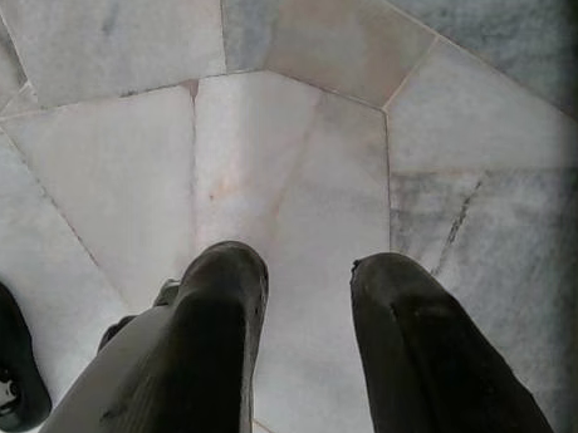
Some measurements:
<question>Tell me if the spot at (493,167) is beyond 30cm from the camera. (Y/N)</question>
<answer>Y.</answer>
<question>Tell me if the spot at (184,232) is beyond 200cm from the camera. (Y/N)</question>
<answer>N.</answer>
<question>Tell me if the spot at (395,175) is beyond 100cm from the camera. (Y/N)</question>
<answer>N.</answer>
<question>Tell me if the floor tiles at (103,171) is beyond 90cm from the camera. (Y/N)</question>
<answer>N.</answer>
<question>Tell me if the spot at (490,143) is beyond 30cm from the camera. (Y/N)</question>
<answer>Y.</answer>
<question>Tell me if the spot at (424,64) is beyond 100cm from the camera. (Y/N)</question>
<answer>N.</answer>
